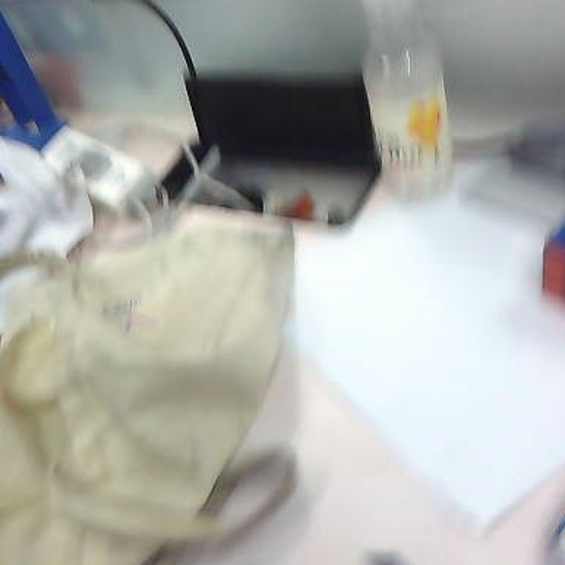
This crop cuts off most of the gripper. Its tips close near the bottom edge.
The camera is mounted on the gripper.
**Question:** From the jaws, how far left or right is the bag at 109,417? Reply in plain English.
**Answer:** The off-center distance of the bag at 109,417 from the gripper centerline is 0.084 m left.

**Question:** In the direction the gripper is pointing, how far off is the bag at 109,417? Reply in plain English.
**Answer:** To be level with the bag at 109,417, the gripper must still advance 0.329 m.

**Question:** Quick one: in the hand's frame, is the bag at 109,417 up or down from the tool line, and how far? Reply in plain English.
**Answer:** For the arm to point straight at the bag at 109,417, its up/down shift in the gripper frame is 0.269 m down.

